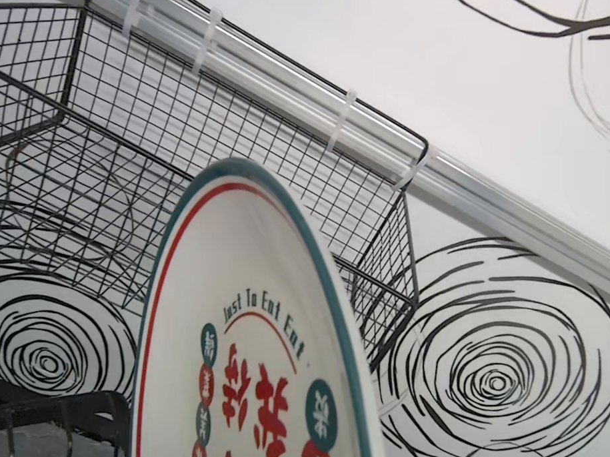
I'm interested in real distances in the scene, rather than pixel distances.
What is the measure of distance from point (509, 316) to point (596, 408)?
0.548ft

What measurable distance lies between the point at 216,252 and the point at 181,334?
0.041 meters

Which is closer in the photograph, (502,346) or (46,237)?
(502,346)

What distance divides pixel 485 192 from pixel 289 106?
0.170 meters

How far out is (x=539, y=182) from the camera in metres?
0.373

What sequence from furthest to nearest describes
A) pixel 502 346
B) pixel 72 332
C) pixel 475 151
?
pixel 72 332 > pixel 502 346 > pixel 475 151

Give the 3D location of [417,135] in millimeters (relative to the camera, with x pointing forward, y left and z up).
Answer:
(340, -89, 67)

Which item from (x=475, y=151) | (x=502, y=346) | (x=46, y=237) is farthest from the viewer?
(x=46, y=237)

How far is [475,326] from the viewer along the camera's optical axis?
0.452 metres

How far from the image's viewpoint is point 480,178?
35.8 centimetres

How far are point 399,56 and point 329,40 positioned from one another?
0.186ft

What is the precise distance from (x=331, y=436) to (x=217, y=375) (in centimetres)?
6.5

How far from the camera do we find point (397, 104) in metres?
0.369

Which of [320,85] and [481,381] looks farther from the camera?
[481,381]

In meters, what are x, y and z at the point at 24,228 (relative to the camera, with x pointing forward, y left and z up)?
(0.494, 0.269, -0.001)

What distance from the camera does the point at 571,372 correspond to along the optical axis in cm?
45.3

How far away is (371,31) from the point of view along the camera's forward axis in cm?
35.2

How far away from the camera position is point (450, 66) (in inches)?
13.81

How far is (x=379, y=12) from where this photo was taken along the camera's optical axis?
0.346 m

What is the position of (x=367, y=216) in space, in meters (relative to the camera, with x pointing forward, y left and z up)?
(0.389, -0.057, 0.010)

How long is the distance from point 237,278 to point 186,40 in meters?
0.243

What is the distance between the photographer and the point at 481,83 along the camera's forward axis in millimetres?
351
